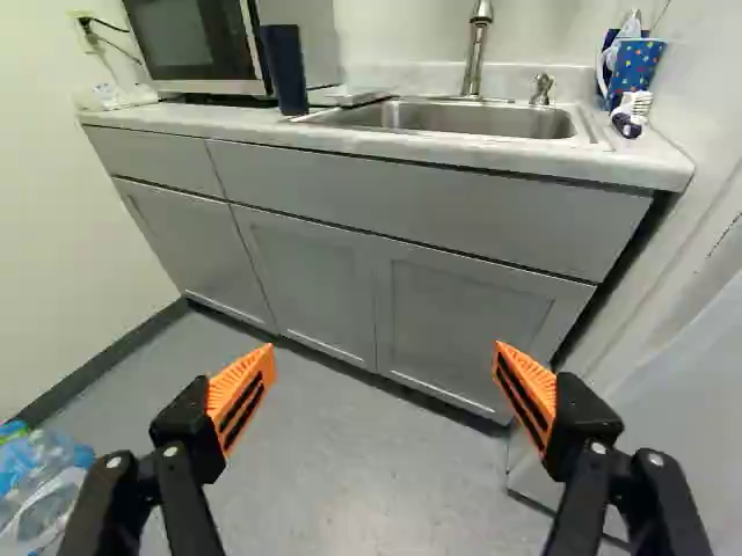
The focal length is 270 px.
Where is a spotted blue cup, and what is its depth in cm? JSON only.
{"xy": [637, 65], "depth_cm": 53.9}
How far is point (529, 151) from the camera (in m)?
0.39
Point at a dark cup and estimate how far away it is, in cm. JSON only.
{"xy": [284, 70], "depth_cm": 57.7}
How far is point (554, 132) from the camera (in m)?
0.63
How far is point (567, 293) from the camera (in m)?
0.46
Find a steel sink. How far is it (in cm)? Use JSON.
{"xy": [464, 119], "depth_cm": 75.8}
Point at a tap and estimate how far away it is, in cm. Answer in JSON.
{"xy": [475, 49], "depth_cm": 67.2}
